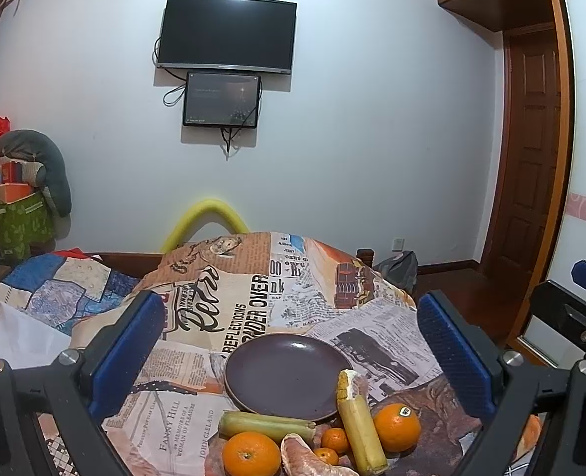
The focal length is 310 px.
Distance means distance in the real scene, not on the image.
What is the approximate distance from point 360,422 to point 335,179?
1.61 meters

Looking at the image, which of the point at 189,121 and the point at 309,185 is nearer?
the point at 189,121

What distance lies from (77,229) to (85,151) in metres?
0.47

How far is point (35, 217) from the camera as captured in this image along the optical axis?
119.2 cm

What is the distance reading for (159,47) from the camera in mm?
1241

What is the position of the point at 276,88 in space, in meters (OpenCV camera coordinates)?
(-0.093, -0.815, 1.534)

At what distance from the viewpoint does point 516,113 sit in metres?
1.72

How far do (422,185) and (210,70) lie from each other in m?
1.54

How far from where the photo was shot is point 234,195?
66.32 inches

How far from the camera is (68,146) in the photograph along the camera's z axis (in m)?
1.34

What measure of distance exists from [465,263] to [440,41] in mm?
1794

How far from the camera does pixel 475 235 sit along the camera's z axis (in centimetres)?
226.8

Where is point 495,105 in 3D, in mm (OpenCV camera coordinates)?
(1659, -1030, 1906)

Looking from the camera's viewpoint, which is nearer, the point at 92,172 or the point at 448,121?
the point at 92,172

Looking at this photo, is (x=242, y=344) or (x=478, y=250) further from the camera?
(x=478, y=250)

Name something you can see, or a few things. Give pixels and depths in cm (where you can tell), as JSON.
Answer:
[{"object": "dark purple plate", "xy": [282, 367], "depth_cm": 45.8}, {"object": "newspaper-print cloth", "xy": [241, 312], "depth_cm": 64.9}, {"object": "green bag", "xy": [18, 223]}]

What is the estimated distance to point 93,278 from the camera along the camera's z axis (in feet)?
2.98

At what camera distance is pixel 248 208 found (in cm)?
173.2
